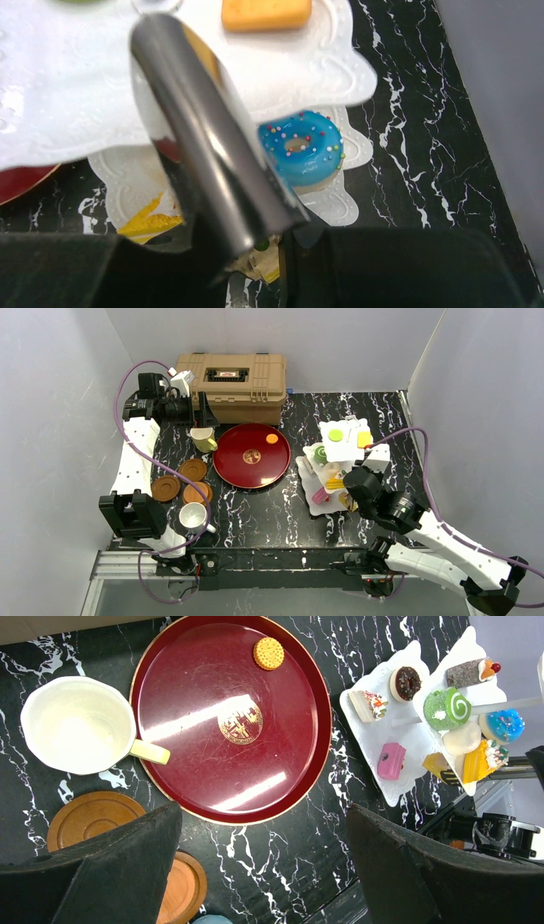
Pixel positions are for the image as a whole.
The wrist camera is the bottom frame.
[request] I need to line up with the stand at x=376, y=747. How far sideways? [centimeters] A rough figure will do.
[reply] Maybe 21 cm to the right.
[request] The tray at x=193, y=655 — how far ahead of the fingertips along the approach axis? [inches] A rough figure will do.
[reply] 11 in more.
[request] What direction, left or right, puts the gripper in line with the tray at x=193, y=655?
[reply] From what I can see, left.
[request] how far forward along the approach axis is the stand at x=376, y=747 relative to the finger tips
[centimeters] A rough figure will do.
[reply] It's 30 cm.
